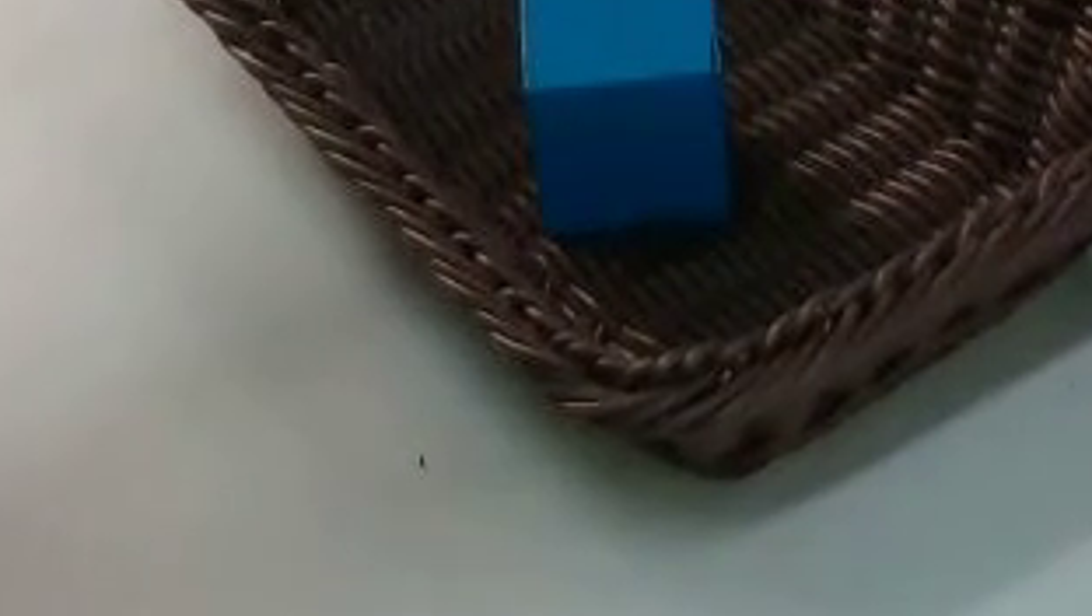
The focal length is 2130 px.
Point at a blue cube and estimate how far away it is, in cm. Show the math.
Pixel: (617, 36)
Endpoints: (525, 107), (723, 88)
Apparent size = √((723 − 525)² + (107 − 88)²) = 199 px
Real size ≈ 4.9 cm
Depth = focal length × real size ÷ apparent size = 2130 × 4.9 ÷ 199 = 52.4 cm
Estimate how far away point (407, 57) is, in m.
0.619
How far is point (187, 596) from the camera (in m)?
0.506
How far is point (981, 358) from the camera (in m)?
0.537
